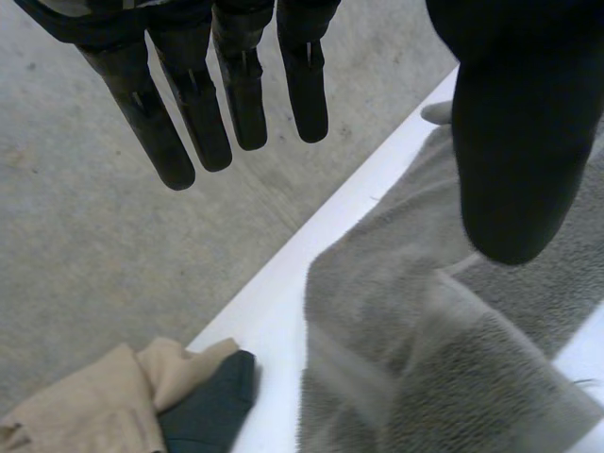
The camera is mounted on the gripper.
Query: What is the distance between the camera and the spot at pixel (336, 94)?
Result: 0.745 m.
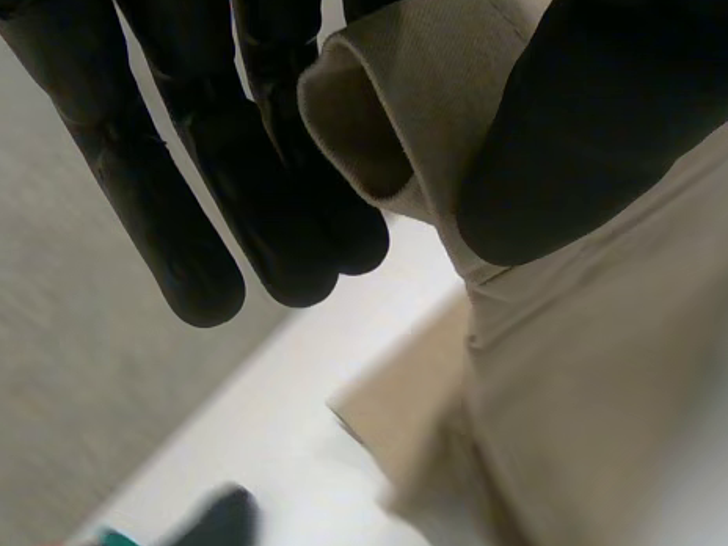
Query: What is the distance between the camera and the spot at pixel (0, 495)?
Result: 0.653 m.
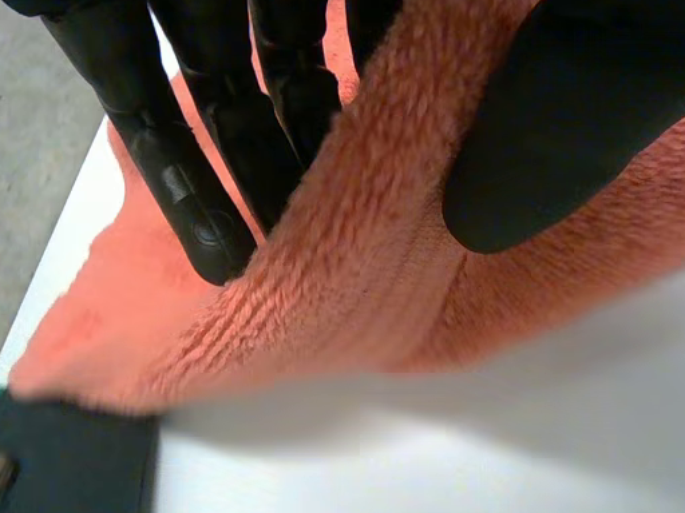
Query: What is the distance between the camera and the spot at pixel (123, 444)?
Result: 0.223 m.
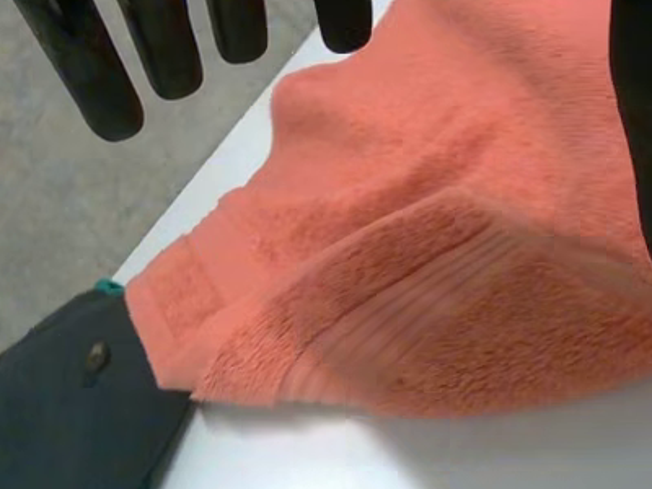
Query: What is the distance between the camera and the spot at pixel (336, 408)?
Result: 0.255 m.
